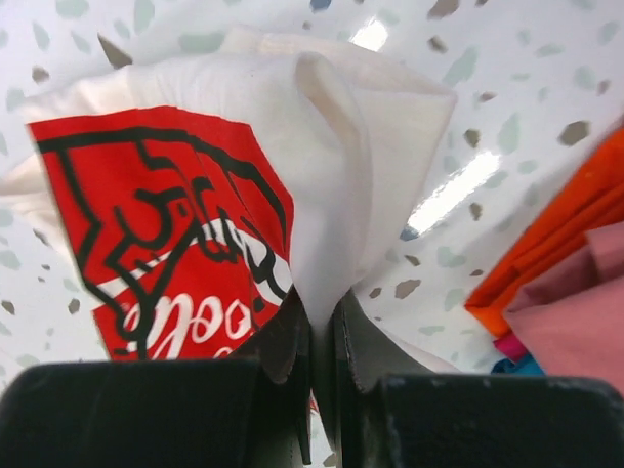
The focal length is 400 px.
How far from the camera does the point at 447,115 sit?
240 mm

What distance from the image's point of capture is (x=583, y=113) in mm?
248

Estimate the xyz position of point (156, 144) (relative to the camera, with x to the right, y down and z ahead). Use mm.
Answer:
(-102, -59, 270)

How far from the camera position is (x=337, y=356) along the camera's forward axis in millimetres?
80

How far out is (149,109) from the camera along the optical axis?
0.862 ft

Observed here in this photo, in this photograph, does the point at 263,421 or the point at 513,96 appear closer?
the point at 263,421

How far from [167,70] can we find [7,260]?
0.19m

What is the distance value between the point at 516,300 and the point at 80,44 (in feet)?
1.02

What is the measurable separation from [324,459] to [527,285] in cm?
22.7

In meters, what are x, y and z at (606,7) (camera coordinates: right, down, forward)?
(0.173, -0.133, 0.231)

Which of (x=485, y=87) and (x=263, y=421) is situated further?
(x=485, y=87)

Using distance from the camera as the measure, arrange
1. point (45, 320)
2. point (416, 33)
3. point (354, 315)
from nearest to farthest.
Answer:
1. point (354, 315)
2. point (416, 33)
3. point (45, 320)

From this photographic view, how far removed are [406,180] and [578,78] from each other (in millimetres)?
124

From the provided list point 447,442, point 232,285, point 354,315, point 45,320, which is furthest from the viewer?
point 45,320

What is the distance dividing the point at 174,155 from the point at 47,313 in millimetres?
168

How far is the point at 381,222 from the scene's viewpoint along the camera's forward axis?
0.25 m

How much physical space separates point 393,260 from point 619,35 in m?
0.19

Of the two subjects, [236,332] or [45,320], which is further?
[45,320]

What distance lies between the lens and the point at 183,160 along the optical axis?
0.27 meters

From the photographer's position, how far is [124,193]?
27.7cm

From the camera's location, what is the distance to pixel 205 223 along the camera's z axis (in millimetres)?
279

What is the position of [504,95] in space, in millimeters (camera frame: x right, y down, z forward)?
(121, -87, 249)

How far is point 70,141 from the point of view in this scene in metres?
0.27
